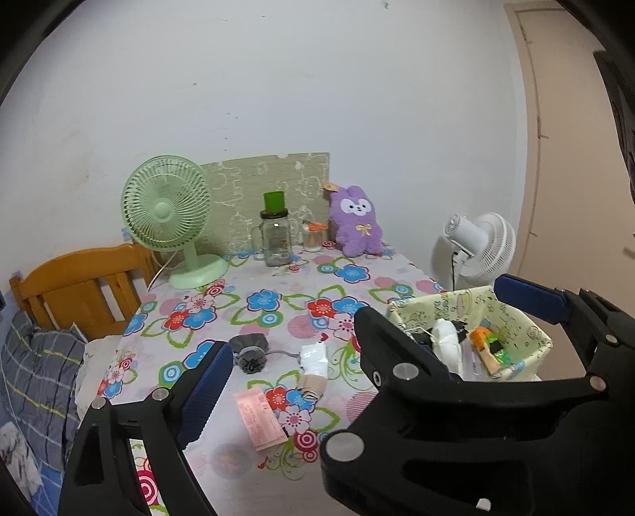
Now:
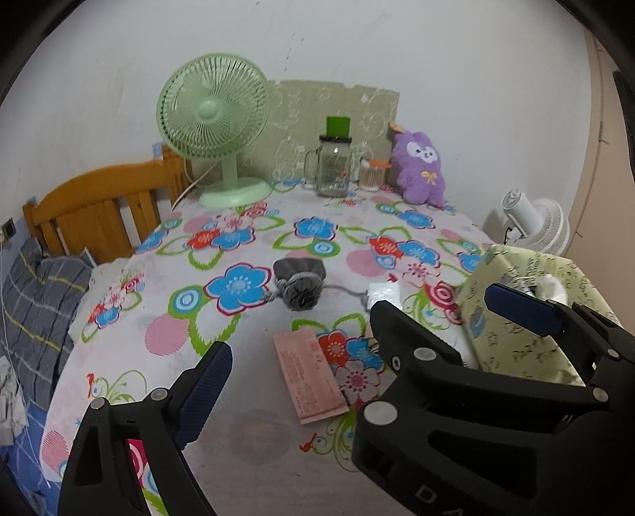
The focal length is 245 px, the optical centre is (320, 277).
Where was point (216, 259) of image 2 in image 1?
[188, 338]
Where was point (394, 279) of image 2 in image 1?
[325, 337]
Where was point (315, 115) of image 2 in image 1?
[257, 189]
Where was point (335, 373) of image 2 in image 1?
[278, 415]
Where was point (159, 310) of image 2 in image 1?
[152, 383]
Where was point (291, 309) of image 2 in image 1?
[246, 373]
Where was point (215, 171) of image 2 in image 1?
[179, 254]
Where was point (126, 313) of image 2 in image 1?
[127, 386]
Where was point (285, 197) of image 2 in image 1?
[240, 271]
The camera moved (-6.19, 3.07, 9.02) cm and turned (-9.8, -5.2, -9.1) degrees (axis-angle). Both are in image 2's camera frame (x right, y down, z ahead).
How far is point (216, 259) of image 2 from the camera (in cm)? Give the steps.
Match in image 1: (188, 338)
Lens distortion: too large to triangulate
Estimated depth ≈ 32.6 cm
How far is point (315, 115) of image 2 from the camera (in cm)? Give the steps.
Match in image 1: (257, 189)
Lens distortion: too large to triangulate
Estimated depth ≈ 52.7 cm
